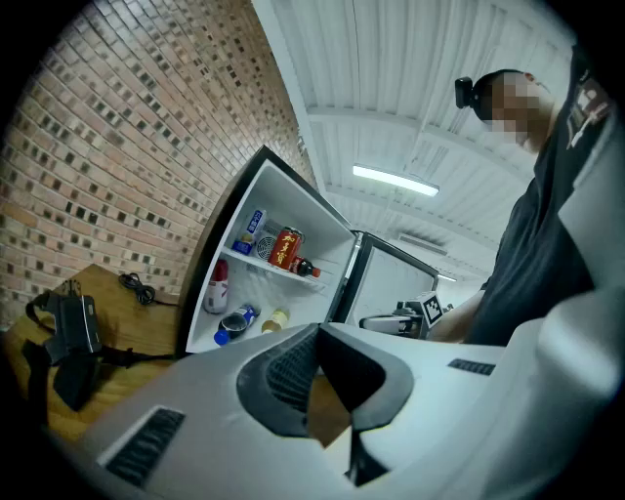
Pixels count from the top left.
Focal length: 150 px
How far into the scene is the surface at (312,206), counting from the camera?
40.5 cm
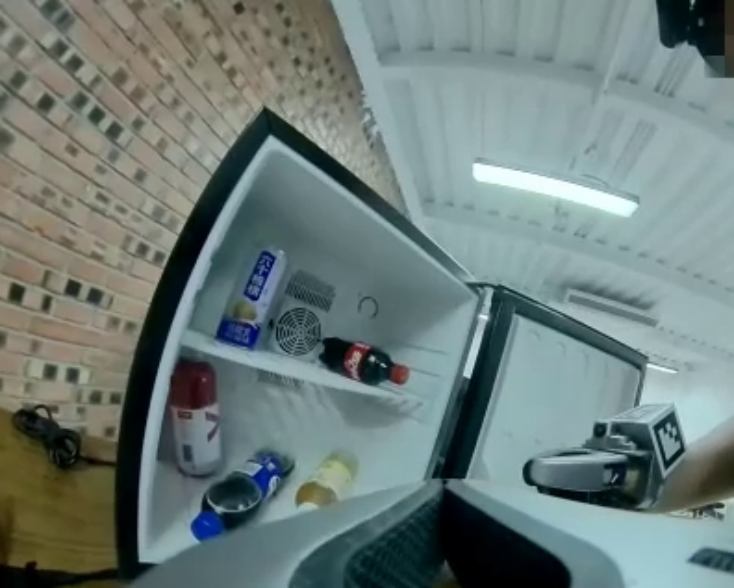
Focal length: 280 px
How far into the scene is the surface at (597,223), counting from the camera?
223.4 cm
